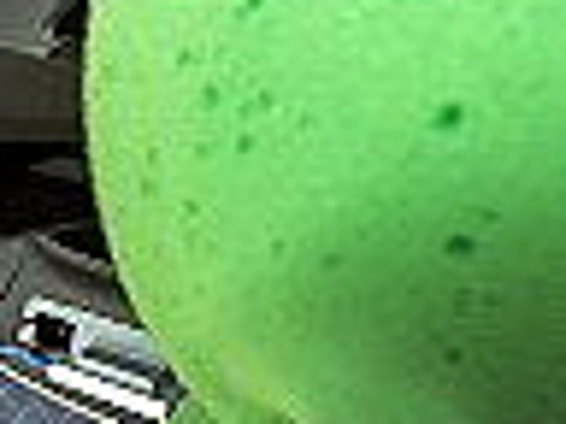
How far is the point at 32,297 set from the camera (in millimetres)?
439

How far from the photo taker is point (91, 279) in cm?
42.1

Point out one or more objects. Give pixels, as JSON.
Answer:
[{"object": "sponge", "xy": [445, 173]}]

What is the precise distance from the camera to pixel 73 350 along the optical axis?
17.08 inches

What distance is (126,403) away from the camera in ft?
1.29

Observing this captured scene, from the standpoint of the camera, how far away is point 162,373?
0.41m

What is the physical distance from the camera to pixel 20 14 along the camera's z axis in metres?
0.43

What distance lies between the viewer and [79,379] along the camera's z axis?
0.40m

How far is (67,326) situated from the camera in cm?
43.4
